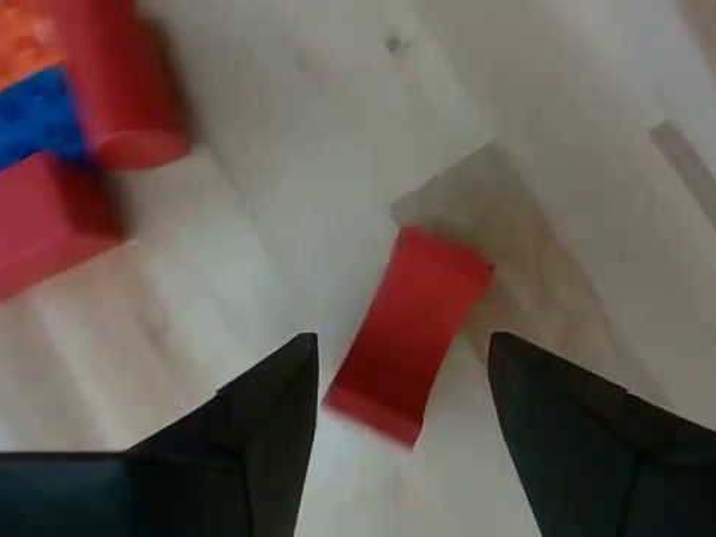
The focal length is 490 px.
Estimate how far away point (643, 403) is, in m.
0.07
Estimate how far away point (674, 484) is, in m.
0.05
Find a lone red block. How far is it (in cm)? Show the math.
Location: (409, 336)
Opposite edges: (365, 425), (454, 240)
Span in the image = sqrt((454 - 365)**2 + (425 - 240)**2) = 205 px
Actual span ~ 6.2 cm
Distance = focal length * actual span / span in the image = 490 * 6.2 / 205 = 14.8 cm
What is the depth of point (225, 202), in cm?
17.8
